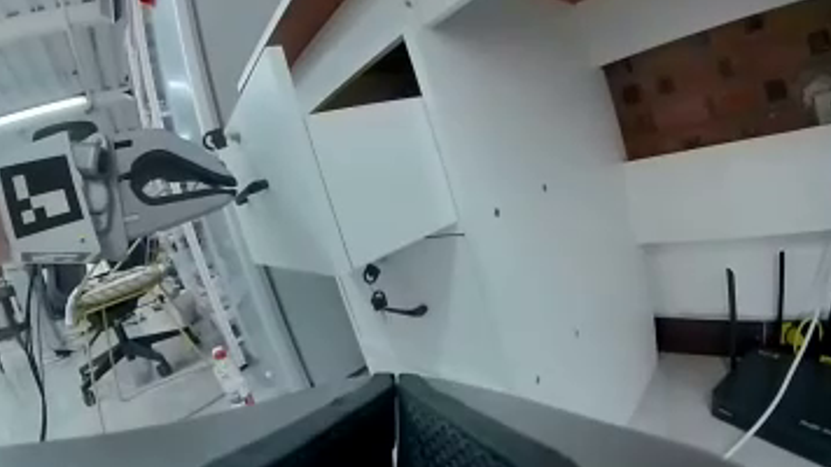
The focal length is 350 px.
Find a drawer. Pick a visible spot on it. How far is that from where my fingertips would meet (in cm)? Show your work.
Where the fingertips would meet: pixel (373, 366), depth ≈ 10.7 cm
Drawer: pixel (379, 176), depth ≈ 27.9 cm
Ahead = object depth - fingertip depth = 27.9 - 10.7 = 17.2 cm
Right of the fingertips ≈ -0.6 cm
Down from the fingertips ≈ -7.3 cm
Total distance = sqrt(ahead^2 + right^2 + down^2) = sqrt(17.2^2 + (-0.6)^2 + (-7.3)^2) = 18.7 cm
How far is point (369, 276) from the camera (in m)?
0.443
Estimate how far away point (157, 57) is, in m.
1.049
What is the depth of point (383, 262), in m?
0.446
